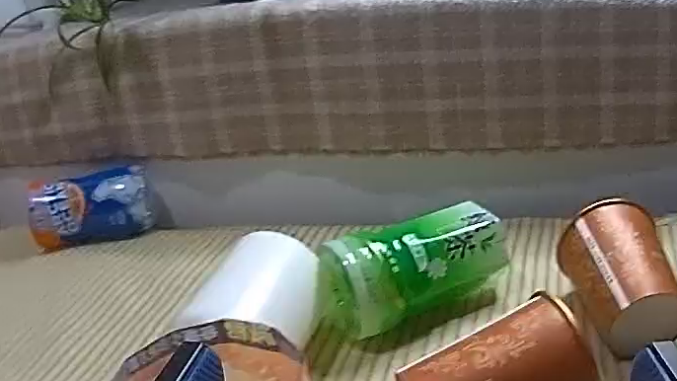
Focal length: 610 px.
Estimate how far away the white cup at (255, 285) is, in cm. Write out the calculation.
Real size ≈ 6.4 cm
Endpoints: (208, 276), (317, 298)
Apparent size = √((317 - 208)² + (298 - 276)²) = 111 px
Distance = focal length · real size / apparent size = 610 · 6.4 / 111 = 35.2 cm
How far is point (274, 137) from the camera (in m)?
0.524
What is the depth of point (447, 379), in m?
0.263
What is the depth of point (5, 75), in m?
0.520
